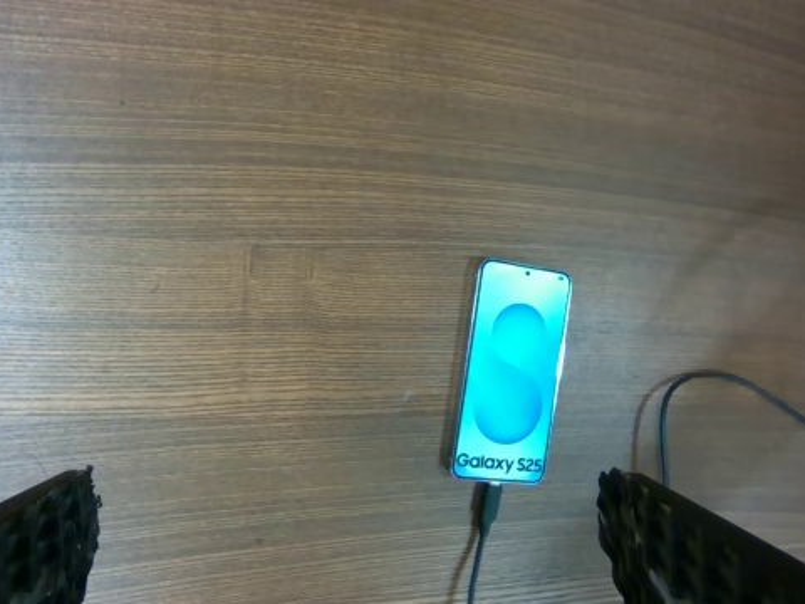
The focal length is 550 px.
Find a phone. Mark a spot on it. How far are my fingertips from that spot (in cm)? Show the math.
Where the fingertips would meet: pixel (354, 496), depth ≈ 9.5 cm
Phone: pixel (514, 361), depth ≈ 36.4 cm
Forward = object depth - fingertip depth = 36.4 - 9.5 = 26.9 cm
Right of the fingertips ≈ 10.4 cm
Down from the fingertips ≈ 0.5 cm
Total distance = sqrt(forward^2 + right^2 + down^2) = sqrt(26.9^2 + 10.4^2 + 0.5^2) = 28.8 cm
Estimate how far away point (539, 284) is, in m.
0.37
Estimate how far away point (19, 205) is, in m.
0.29
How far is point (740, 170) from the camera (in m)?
0.42
